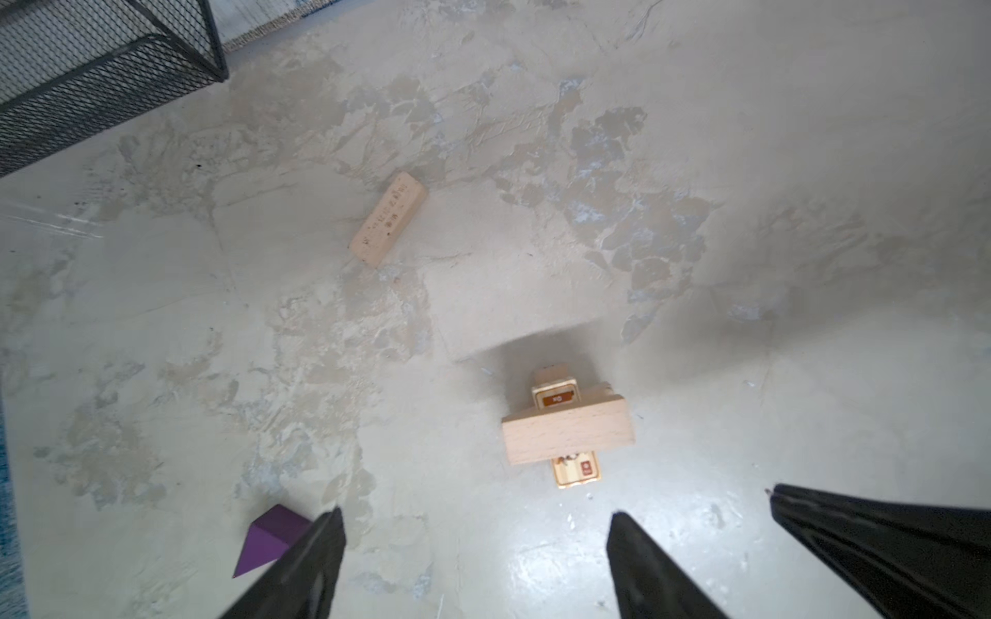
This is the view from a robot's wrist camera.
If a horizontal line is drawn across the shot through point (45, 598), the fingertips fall above it.
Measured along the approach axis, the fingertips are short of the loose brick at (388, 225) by 21 centimetres.
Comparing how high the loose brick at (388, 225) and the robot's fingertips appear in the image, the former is higher.
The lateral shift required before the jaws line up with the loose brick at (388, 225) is 7 centimetres left.
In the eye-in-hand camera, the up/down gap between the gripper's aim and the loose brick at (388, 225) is 1 centimetre up.
